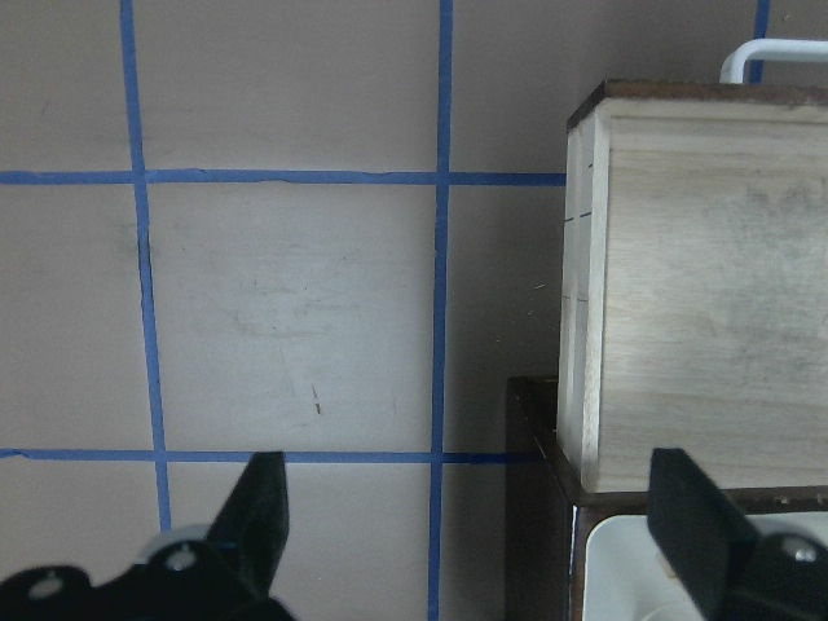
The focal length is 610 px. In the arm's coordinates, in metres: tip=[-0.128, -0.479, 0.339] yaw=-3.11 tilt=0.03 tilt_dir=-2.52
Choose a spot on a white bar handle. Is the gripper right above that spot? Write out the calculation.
White bar handle: at (789, 51)
Spot straight below the gripper: (436, 277)
Error right in the image ≈ 0.197 m
Error up in the image ≈ 0.144 m
Image right, in the arm's axes = (cos(yaw), sin(yaw)) = (cos(-3.11), sin(-3.11)) = (-1.000, -0.032)
Image up, in the arm's axes = (-sin(yaw), cos(yaw)) = (0.032, -1.000)
Move = error right * image right + error up * image up = 0.197 * (-1.000, -0.032) + 0.144 * (0.032, -1.000) = (-0.192, -0.150) m
New position = tip + move = (-0.128, -0.479) + (-0.192, -0.150) = (-0.320, -0.629) m
Distance to move = sqrt((-0.192)^2 + (-0.150)^2) = 0.244 m
Lined up (within 0.02 m)? 0.244 >= 0.02, so no
